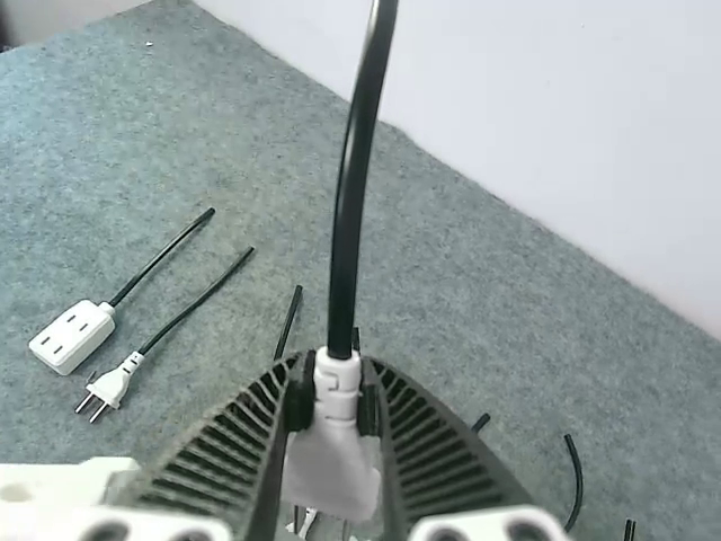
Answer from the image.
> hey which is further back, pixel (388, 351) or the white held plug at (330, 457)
Pixel (388, 351).
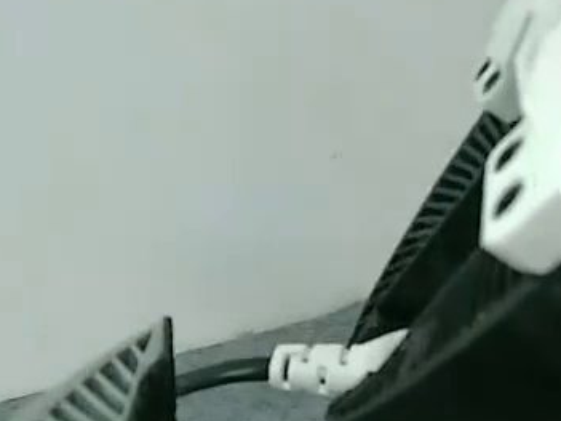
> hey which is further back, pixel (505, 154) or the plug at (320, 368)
The plug at (320, 368).
